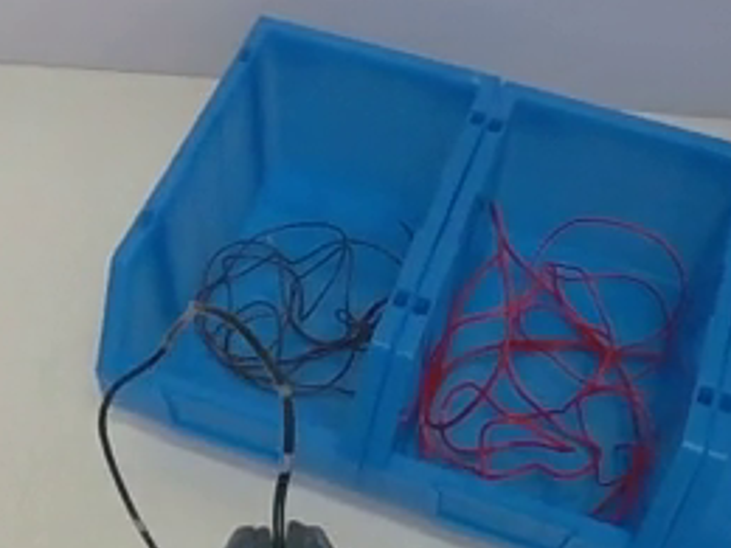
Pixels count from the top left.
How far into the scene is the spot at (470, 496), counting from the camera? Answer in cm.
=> approximately 54.9 centimetres
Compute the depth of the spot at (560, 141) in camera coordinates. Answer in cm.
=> approximately 65.5 centimetres
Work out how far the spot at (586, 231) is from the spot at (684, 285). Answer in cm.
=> approximately 6.7 centimetres
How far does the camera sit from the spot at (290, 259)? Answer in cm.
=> approximately 69.6 centimetres
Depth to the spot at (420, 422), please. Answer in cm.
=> approximately 61.7 centimetres
